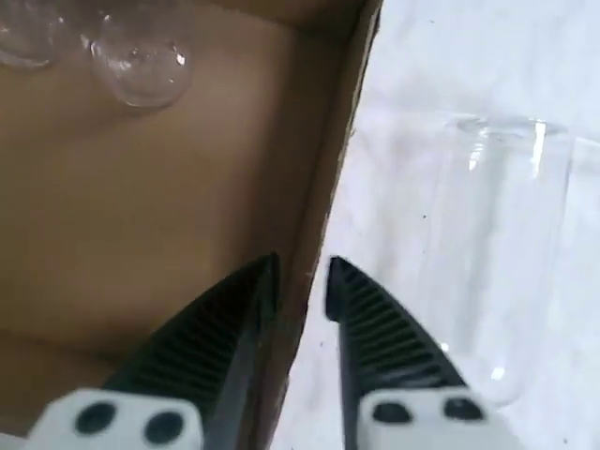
the depth at the spot at (560, 191)?

From the viewpoint of this photo, the spot at (560, 191) is 177 mm away.

What's the camera's distance to the spot at (43, 118)?

From the look of it, the spot at (43, 118) is 177 mm from the camera.

How far does the camera sit from the spot at (553, 289)?

The spot at (553, 289) sits 176 mm from the camera.

What depth would a depth sensor at the camera report for the spot at (526, 302)?

The distance from the camera to the spot at (526, 302) is 175 mm.

In this photo, does the spot at (87, 357) lie less than 90 mm from the point the shot was taken from? Write 1 for yes and 0 for no.

0

Distance, the spot at (496, 309) to the spot at (553, 289)?

Going straight from the spot at (496, 309) to the spot at (553, 289) covers 25 mm.

